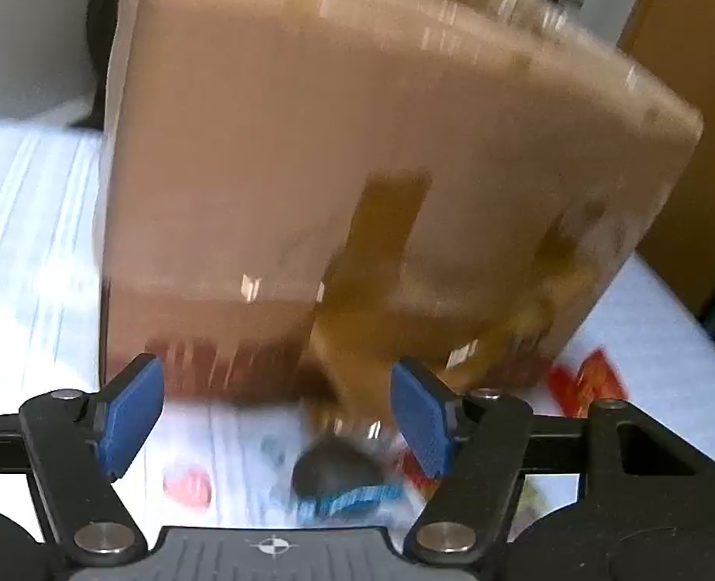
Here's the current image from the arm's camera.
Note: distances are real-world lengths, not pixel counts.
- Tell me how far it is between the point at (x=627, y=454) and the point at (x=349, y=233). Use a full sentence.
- The real-world distance between the point at (x=627, y=454) and the point at (x=349, y=233) is approximately 14.5 cm.
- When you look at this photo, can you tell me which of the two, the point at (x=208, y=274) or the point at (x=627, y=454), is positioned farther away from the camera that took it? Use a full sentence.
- Given the point at (x=208, y=274) and the point at (x=627, y=454), the farther one from the lens is the point at (x=208, y=274).
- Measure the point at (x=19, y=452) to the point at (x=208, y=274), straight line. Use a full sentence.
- The Euclidean distance from the point at (x=19, y=452) to the point at (x=208, y=274) measures 13.5 cm.
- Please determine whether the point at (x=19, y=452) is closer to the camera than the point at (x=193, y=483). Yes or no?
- yes
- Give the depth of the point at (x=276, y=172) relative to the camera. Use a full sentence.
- The camera is separated from the point at (x=276, y=172) by 18.8 cm.
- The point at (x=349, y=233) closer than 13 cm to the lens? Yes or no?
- no
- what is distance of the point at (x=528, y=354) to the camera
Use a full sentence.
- The estimated depth of the point at (x=528, y=354) from the camera is 30.9 cm.
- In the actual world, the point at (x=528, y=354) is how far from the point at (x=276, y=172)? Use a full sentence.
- The 3D distance between the point at (x=528, y=354) and the point at (x=276, y=172) comes to 18.6 cm.
